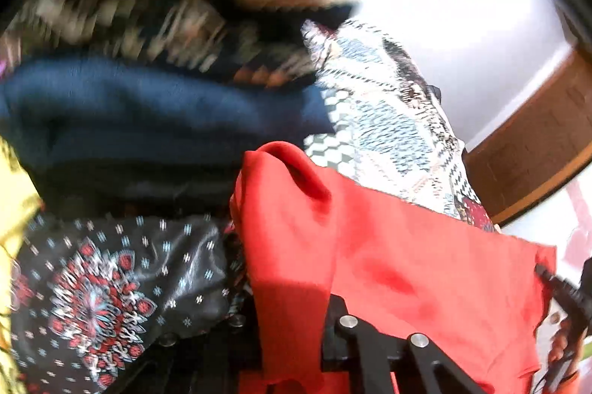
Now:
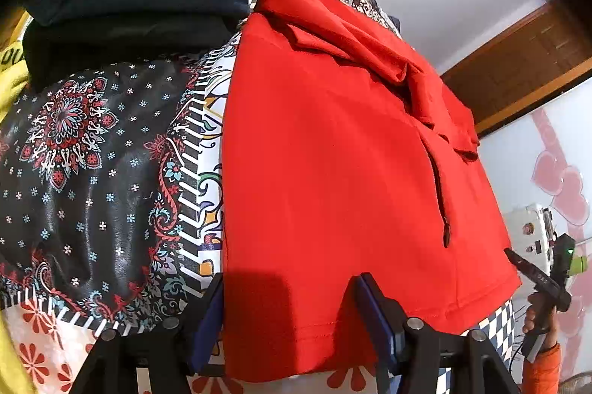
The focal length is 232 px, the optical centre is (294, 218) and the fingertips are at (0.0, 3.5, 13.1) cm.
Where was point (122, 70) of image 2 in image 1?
[151, 233]
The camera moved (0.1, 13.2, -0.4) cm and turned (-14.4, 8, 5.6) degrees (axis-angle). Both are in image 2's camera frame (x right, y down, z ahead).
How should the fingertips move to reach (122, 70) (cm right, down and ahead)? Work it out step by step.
Same point in image 1: (151, 233)
Lens distortion: too large to triangulate
Estimated depth ≈ 13.7 cm
Right of the camera ≈ -16.2 cm
Down from the camera ≈ -14.0 cm
Offset = (right, down, depth) − fingertips = (-16.2, -14.0, 13.7) − (0.0, 3.5, 13.1) = (-16.2, -17.5, 0.6) cm
Would closing now pinch that exact spot? no
